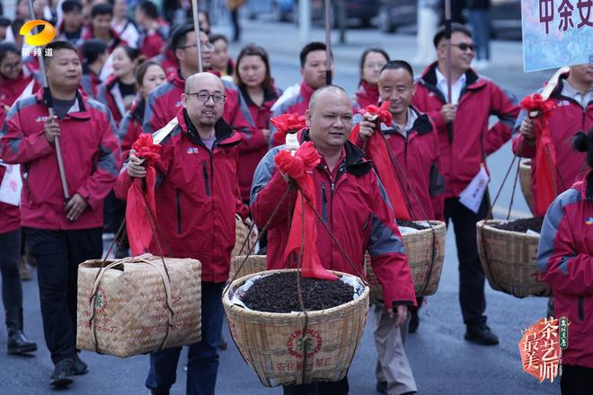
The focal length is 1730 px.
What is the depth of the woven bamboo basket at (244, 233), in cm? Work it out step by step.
Edges: (238, 215), (232, 257)
Actual size ≈ 27.9 cm
Size in the image = √((238 − 232)² + (257 − 215)²) = 42 px
Distance from the camera = focal length × actual size ÷ size in the image = 1730 × 27.9 ÷ 42 = 1149.2 cm
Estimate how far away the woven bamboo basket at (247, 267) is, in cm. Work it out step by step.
Edges: (230, 268), (266, 265)
Actual size ≈ 22.8 cm
Size in the image = √((266 − 230)² + (268 − 265)²) = 36 px
Distance from the camera = focal length × actual size ÷ size in the image = 1730 × 22.8 ÷ 36 = 1095.7 cm
